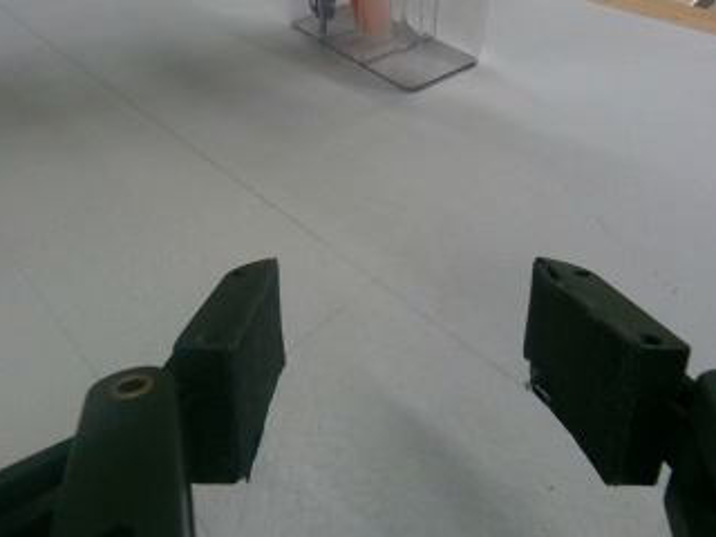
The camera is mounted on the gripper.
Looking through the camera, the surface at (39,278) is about 18.8 centimeters away.
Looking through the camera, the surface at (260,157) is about 23.5 centimeters away.
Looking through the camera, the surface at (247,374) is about 7.6 centimeters away.
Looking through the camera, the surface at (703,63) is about 28.3 centimeters away.
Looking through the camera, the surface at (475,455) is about 13.8 centimeters away.
